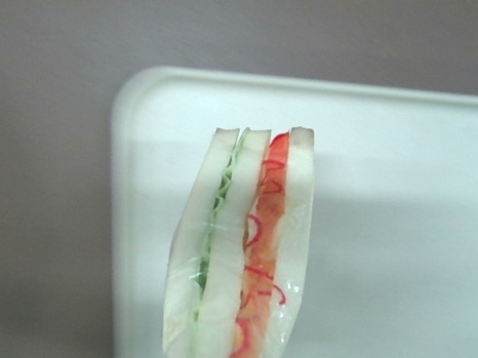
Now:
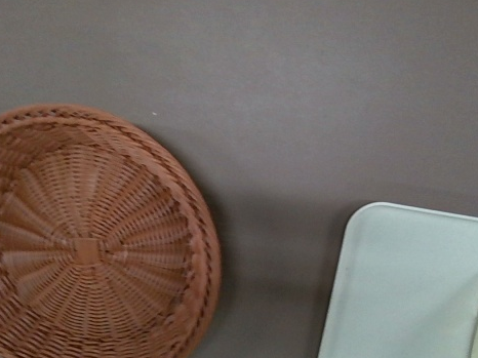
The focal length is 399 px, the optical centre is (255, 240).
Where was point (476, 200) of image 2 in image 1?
[318, 59]
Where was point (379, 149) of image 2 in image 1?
out of view
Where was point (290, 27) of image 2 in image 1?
out of view
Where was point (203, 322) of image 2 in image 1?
out of view
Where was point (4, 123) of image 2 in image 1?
out of view
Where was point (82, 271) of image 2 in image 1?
out of view
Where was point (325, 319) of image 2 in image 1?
[120, 279]
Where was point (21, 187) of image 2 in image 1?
out of view
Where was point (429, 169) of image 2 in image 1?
[236, 12]
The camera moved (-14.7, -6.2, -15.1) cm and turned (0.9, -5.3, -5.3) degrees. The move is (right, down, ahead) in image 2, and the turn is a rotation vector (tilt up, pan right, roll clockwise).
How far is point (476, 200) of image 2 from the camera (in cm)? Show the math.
Same point in image 1: (318, 59)
Lens distortion: small
Corrected for the turn = (318, 59) rotated by (-0.9, 5.3, 5.3) degrees = (372, 71)
Shift in y = 71 − 200 = -129 px
Pixels from centre = 71 − 240 = -169 px
Depth = (focal length × move down − pixels from centre × move ahead) ÷ shift = (399 × (-6.2) − (-169) × (-15.1)) ÷ (-129) = (-2473.8 − 2551.9) ÷ (-129) = -5025.7 ÷ (-129) = 39.0 cm
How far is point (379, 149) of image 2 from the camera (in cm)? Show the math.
Same point in image 1: out of view, so can't triangulate
Depth by eye ≈ 38.7 cm
